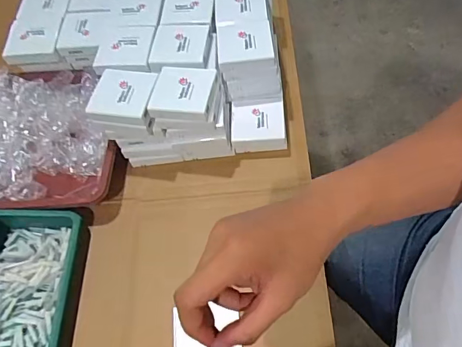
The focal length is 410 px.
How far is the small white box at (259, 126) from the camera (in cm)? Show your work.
Edges: (230, 128), (286, 128)
Actual span ≈ 9.0 cm
Apparent span = 286 − 230 = 56 px
Depth = focal length × actual span / apparent span = 410 × 9.0 / 56 = 65.9 cm
